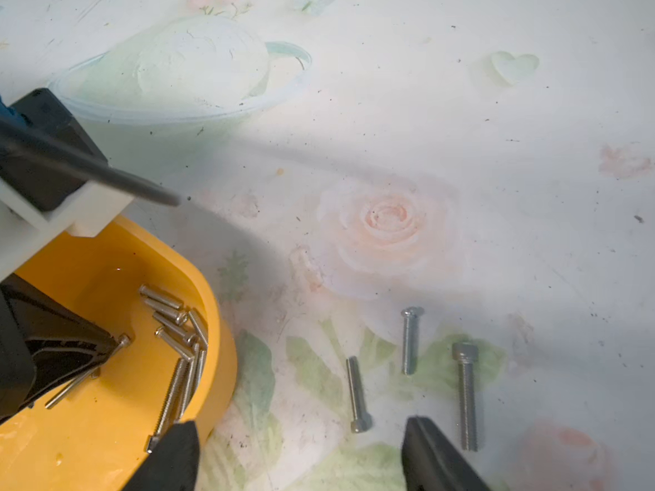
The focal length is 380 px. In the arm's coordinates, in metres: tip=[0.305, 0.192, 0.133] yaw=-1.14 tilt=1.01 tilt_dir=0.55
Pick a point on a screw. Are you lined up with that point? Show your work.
Screw: at (360, 418)
Going straight down, the gripper lands at: (335, 449)
Offset right in the picture ≈ 0.015 m
Offset up in the picture ≈ 0.013 m
Picture right, in the arm's axes = (cos(yaw), sin(yaw)) = (cos(-1.14), sin(-1.14)) = (0.418, -0.909)
Picture up, in the arm's axes = (-sin(yaw), cos(yaw)) = (0.909, 0.418)
Move = offset right × picture right + offset up × picture up = 0.015 × (0.418, -0.909) + 0.013 × (0.909, 0.418) = (0.018, -0.008) m
Target = tip + move = (0.305, 0.192) + (0.018, -0.008) = (0.323, 0.184) m
Length of the move = √(0.018² + (-0.008)²) = 0.01970 m
Lined up (within 0.02 m)? 0.01970 < 0.02, so yes
